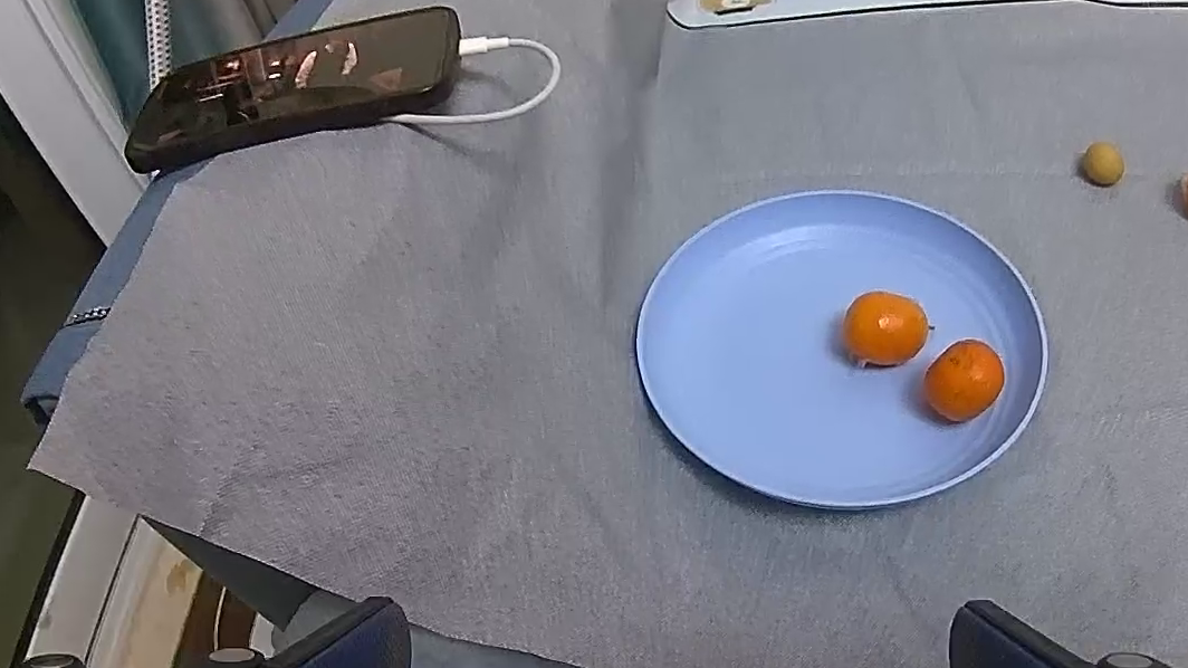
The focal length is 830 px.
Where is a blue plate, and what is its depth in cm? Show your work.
Pixel: (749, 378)
Edges: (638, 324), (1045, 375)
Apparent span = sqrt((1045 - 638)**2 + (375 - 324)**2) = 410 px
Real span ~ 19.9 cm
Depth = focal length * real span / apparent span = 830 * 19.9 / 410 = 40.3 cm
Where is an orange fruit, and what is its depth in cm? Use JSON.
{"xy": [966, 378], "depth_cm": 35.7}
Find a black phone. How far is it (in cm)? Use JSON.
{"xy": [346, 75], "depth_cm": 32.9}
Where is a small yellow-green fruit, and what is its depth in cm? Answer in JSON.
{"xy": [1102, 165], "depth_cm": 46.6}
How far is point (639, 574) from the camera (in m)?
0.321
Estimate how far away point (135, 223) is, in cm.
30.3
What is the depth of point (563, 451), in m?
0.329
